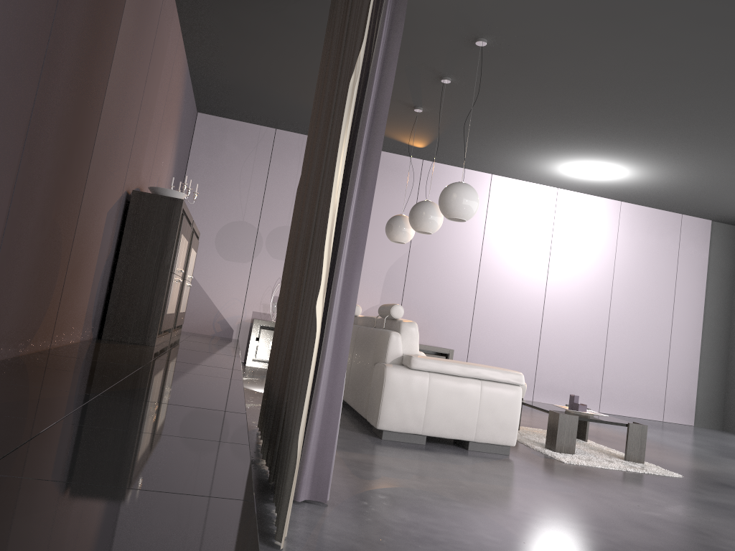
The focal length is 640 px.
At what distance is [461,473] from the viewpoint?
3.28m

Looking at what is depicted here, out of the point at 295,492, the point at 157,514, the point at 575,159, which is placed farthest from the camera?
the point at 575,159

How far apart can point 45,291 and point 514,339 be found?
6.66m

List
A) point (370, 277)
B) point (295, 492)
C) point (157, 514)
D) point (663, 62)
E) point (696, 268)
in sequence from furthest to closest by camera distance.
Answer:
point (696, 268)
point (370, 277)
point (663, 62)
point (295, 492)
point (157, 514)

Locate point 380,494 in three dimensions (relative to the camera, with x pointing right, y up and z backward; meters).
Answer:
(0.05, -1.03, -2.61)

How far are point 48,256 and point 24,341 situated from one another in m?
0.41

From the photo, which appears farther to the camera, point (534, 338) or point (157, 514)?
point (534, 338)

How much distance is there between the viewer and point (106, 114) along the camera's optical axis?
3.62m

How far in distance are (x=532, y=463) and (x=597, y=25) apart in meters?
3.01

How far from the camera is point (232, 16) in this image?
5221 mm

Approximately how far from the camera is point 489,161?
8.21 m

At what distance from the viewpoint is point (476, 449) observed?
13.2 ft

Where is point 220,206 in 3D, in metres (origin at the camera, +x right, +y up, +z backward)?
(-1.84, 0.48, -7.99)

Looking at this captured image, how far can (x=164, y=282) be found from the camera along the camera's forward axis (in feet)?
15.0

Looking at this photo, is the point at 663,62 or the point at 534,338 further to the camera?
the point at 534,338

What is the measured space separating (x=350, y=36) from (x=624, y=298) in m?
7.70

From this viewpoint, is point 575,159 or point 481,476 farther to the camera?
point 575,159

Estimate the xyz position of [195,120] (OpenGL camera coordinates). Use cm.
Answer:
(-217, 156, -802)

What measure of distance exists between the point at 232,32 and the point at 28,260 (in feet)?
11.1

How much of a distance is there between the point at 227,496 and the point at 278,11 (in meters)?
4.45

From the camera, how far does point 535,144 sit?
23.8 feet

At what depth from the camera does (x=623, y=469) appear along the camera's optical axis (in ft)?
13.7

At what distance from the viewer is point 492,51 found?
16.8 ft
